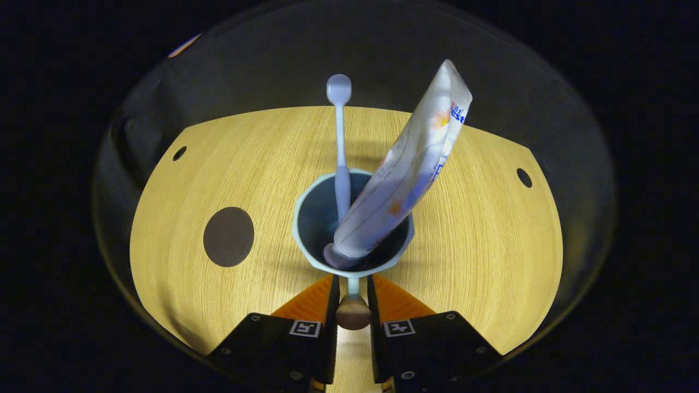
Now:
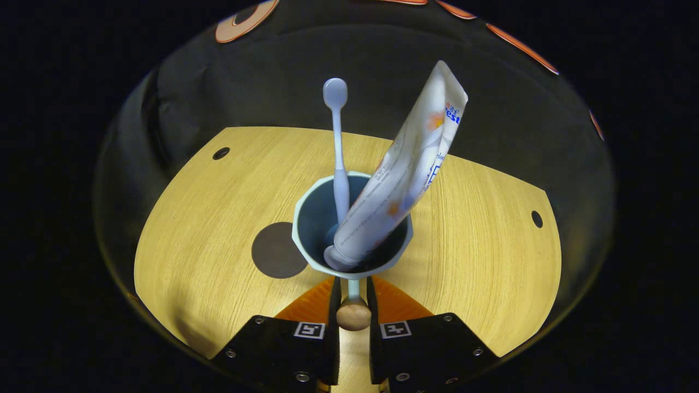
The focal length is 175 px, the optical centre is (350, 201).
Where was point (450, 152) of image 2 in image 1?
hidden
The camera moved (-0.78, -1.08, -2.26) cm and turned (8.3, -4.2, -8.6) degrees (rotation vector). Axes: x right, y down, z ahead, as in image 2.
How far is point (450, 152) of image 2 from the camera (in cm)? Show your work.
In image 1: hidden, so can't triangulate
Estimated depth ≈ 33.1 cm
